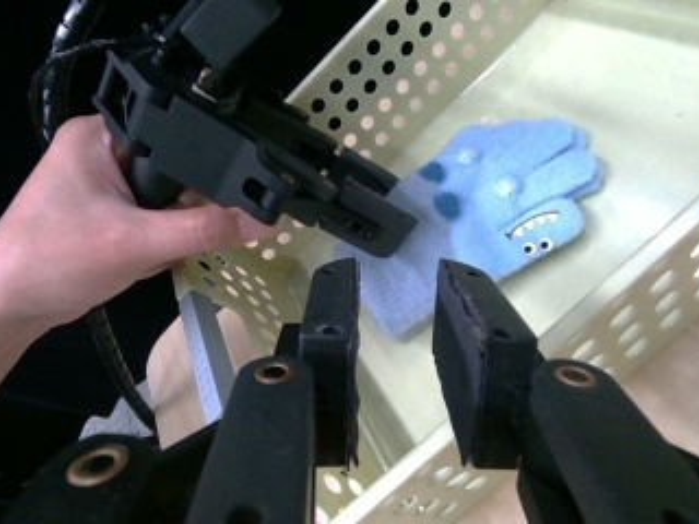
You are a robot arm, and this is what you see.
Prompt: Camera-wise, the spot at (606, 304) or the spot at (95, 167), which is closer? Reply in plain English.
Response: When the spot at (606, 304) and the spot at (95, 167) are compared by distance to the camera, the closer is the spot at (606, 304).

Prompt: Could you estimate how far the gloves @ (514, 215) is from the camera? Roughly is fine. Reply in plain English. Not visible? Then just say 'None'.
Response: As far as I can tell, the gloves @ (514, 215) are 220 mm from the camera.

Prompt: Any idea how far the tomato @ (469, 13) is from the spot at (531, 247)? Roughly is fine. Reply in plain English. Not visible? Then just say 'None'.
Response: None

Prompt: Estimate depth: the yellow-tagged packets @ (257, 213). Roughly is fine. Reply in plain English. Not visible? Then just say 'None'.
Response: None

